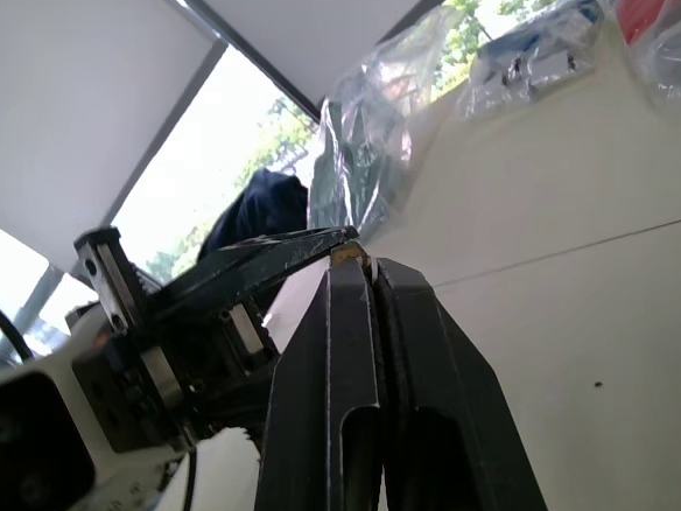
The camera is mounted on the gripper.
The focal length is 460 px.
Tell me which of point <391, 348> and point <116, 61> is more distant from the lens.
=> Point <116, 61>.
Identify the one closer to the camera: point <510, 292> or point <631, 257>.
=> Point <631, 257>.
So is point <303, 250> further from the camera than 8 centimeters, would you say?
=> Yes.
Give the depth of point <231, 314> relative to the camera. I need it in cm. No need to be exact.
=> Roughly 14 centimeters.
